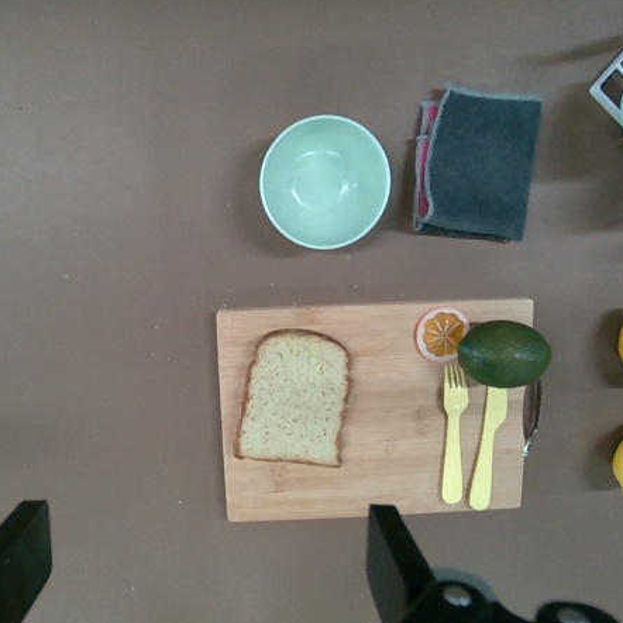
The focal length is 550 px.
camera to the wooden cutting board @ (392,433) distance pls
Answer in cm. 58.6cm
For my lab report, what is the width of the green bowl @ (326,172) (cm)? 11.9cm
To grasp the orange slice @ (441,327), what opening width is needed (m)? 0.047m
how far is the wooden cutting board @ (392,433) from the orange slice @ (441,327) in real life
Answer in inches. 4.9in
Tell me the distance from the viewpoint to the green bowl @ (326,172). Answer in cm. 53.2cm
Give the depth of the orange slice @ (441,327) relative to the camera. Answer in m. 0.559m
